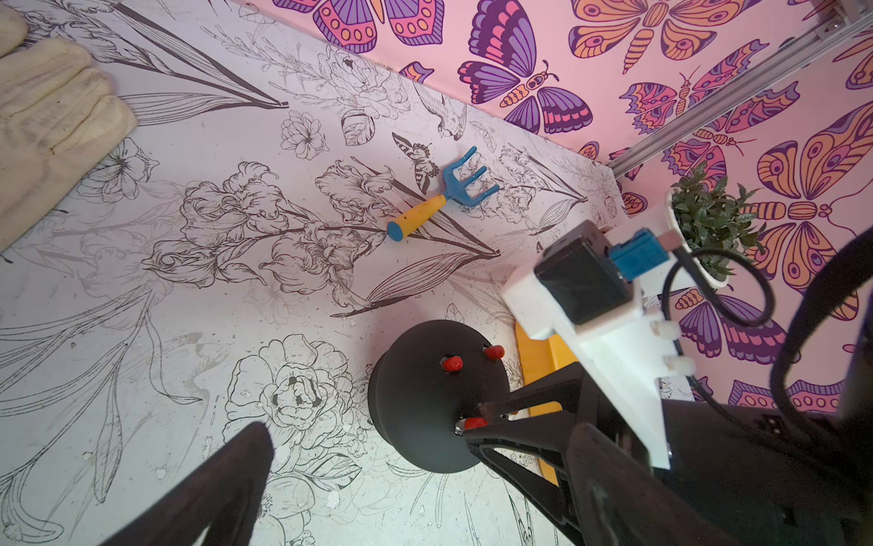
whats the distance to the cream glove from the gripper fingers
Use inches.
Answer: Around 14.4 inches, I'd say.
